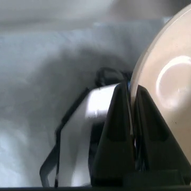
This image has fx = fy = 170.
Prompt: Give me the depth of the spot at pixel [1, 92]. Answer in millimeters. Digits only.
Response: 624

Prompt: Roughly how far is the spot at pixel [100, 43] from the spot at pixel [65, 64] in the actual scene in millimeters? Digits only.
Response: 155

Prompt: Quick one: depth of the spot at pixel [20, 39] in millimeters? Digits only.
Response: 603

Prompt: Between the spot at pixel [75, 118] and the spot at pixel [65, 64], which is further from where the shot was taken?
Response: spot at pixel [65, 64]

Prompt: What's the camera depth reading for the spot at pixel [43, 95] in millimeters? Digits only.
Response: 663

